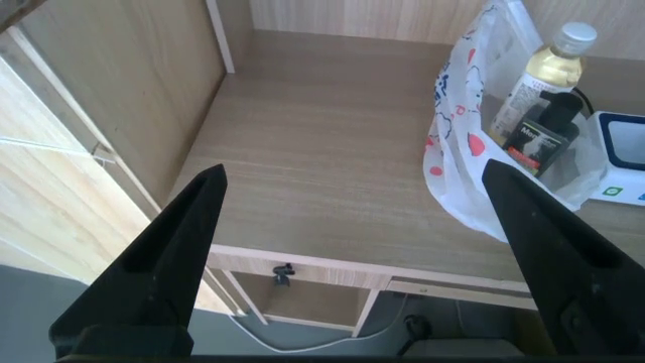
Q: Depth reading at the surface at <381, 234>?
A. 32.2 inches B. 16.3 inches
A: B
Q: Could you check which is nearer to the camera, the surface at <323, 25> or the surface at <469, 58>?
A. the surface at <469, 58> B. the surface at <323, 25>
A: A
Q: How far back from the lens is the surface at <131, 124>?
A. 8.6 inches B. 15.3 inches
A: B
Q: Distance to the surface at <39, 81> exceeds distance to the surface at <544, 210> by how much?
A. 14.9 inches B. 7.4 inches
A: B
